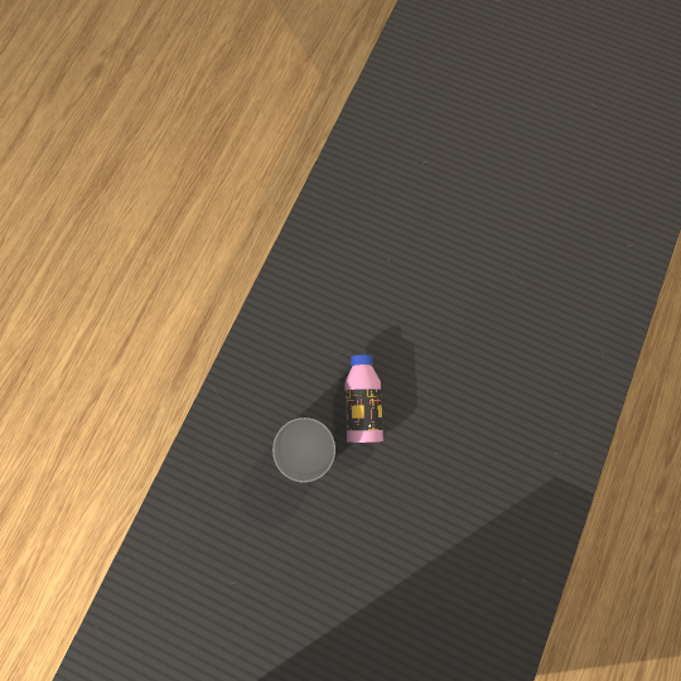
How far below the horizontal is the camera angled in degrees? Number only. 79
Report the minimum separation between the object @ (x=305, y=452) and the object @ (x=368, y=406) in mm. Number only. 17
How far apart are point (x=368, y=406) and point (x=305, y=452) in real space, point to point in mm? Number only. 113
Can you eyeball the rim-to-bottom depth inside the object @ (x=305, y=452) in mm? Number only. 73
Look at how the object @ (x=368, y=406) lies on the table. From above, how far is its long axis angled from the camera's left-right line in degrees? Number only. 88
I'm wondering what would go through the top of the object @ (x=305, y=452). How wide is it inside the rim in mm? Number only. 74
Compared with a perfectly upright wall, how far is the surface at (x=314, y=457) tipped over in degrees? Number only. 90
